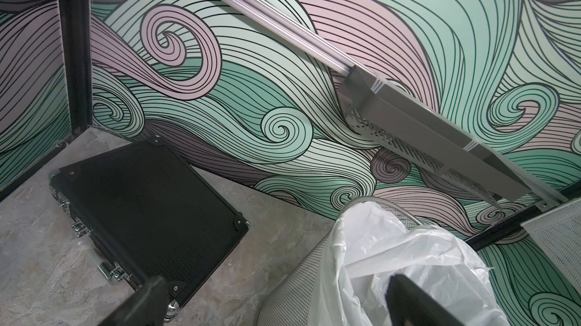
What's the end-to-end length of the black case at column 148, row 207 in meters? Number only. 0.300
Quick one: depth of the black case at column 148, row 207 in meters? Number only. 0.404
